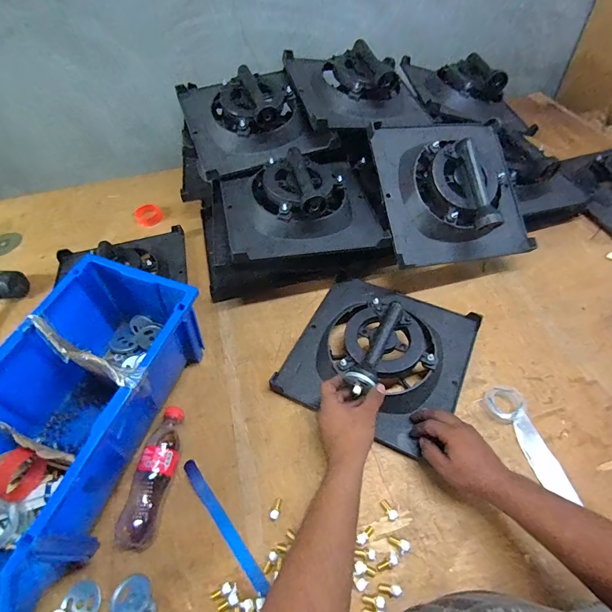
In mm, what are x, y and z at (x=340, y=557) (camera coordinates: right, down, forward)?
(36, 262, 374)

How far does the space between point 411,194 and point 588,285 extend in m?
0.43

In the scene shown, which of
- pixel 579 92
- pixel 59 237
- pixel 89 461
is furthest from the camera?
pixel 579 92

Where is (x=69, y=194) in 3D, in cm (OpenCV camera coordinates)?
(-69.5, -32.9, 105.8)

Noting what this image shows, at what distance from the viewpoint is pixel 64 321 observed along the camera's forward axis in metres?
0.57

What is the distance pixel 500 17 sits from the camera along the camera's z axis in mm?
1062

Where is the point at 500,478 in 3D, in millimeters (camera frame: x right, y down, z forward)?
(242, 215, 447)

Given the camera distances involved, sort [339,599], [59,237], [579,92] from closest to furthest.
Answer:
[339,599] < [59,237] < [579,92]

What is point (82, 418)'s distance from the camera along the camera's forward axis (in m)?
0.61

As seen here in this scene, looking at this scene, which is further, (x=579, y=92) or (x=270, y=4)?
(x=579, y=92)

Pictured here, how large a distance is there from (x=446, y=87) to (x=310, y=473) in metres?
0.94

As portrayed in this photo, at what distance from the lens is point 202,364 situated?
68.6cm

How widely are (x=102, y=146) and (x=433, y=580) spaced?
121.7cm

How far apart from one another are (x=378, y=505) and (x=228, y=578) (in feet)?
0.75

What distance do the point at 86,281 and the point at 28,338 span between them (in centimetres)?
12.9

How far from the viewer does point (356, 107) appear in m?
0.77

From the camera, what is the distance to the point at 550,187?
0.84 metres

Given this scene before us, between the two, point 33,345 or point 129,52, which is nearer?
point 33,345

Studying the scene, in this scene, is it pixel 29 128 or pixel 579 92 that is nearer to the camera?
pixel 29 128

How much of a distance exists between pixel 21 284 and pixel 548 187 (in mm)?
1225

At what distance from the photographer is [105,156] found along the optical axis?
1.03 m

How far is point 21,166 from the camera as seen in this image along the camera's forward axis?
3.279 ft

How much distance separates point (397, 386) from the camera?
2.106ft
